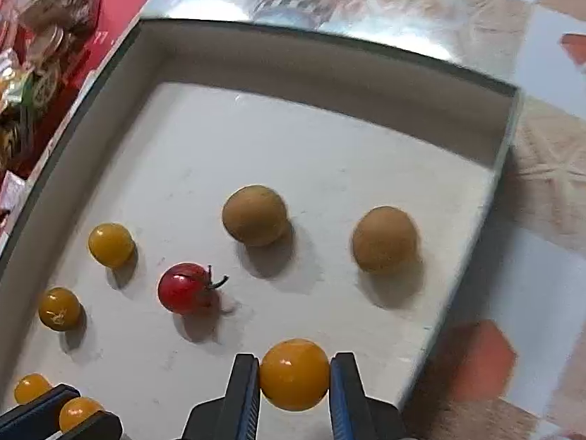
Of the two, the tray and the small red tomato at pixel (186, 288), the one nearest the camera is the small red tomato.
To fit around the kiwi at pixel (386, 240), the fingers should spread twenty-four millimetres.
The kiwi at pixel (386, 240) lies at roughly one hundred fifty millimetres from the camera.
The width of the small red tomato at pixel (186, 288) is twenty-three millimetres.
